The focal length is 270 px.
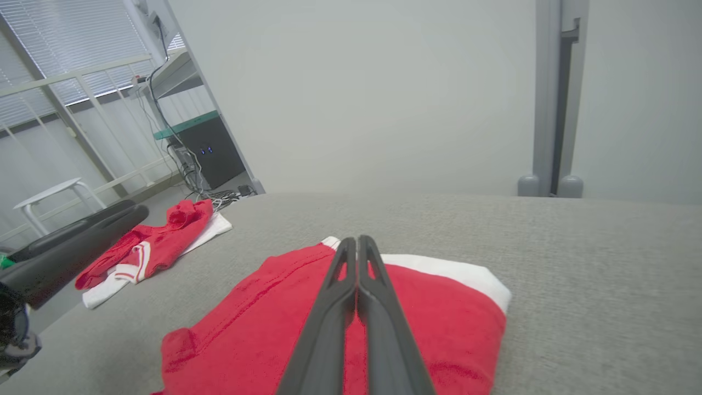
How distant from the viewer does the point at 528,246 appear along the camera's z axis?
0.21 metres

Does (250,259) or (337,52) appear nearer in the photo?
(250,259)

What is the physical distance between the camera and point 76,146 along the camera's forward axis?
7.575ft

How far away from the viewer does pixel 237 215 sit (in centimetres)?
48.1

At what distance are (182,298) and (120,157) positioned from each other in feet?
10.22

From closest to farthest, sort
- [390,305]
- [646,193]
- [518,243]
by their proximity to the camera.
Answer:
[390,305] < [518,243] < [646,193]

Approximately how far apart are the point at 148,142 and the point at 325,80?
2860mm

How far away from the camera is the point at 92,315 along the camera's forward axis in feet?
1.09

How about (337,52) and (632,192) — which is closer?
(632,192)

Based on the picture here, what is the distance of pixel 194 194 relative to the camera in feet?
7.20

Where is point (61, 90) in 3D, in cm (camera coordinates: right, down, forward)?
(-245.7, -110.8, 217.9)

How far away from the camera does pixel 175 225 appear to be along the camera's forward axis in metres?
0.46

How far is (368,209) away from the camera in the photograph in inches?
14.07

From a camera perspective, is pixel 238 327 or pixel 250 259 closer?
pixel 238 327

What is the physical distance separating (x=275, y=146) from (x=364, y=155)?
0.37 metres

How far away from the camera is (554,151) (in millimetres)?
518

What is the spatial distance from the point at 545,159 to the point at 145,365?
68.1 cm

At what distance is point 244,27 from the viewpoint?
732 mm

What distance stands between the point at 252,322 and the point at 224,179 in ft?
7.67

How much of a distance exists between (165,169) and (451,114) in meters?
3.16

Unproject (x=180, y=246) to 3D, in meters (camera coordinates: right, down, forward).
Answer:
(-0.250, 0.039, 0.397)

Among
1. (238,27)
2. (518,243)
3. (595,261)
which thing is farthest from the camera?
(238,27)

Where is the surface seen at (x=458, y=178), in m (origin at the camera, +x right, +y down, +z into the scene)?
(0.261, -0.099, 0.646)
